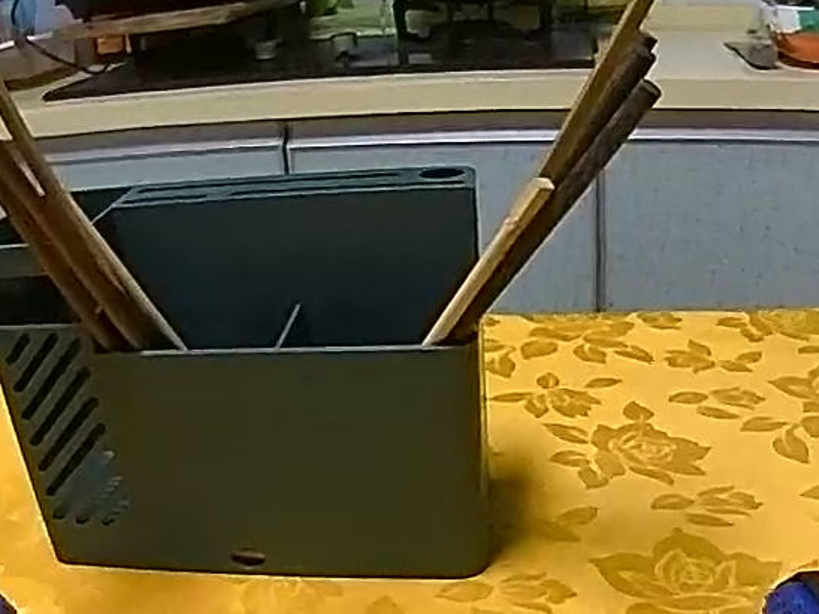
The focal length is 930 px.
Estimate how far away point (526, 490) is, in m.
0.445
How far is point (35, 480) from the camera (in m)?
0.399
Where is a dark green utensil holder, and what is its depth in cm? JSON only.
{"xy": [302, 444], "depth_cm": 36.8}
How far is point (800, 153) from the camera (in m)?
0.939
